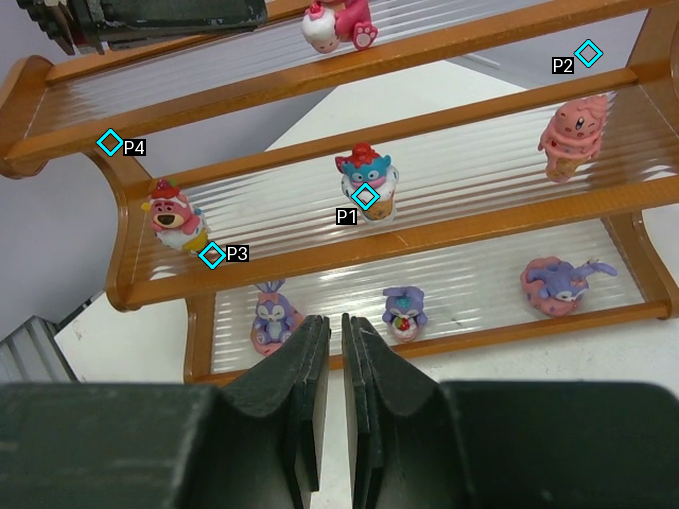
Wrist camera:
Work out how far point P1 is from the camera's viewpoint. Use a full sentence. Seen from the camera, point P1 lies at a depth of 30.2 centimetres.
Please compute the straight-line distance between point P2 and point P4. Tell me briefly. Straight-line distance, point P2 to point P4: 59.0 centimetres.
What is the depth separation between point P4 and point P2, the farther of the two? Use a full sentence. The extra depth of point P2 over point P4 is 28.7 centimetres.
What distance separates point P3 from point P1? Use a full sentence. Between point P3 and point P1, the distance is 14.8 centimetres.
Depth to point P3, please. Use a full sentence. From the look of it, point P3 is 36.3 centimetres from the camera.
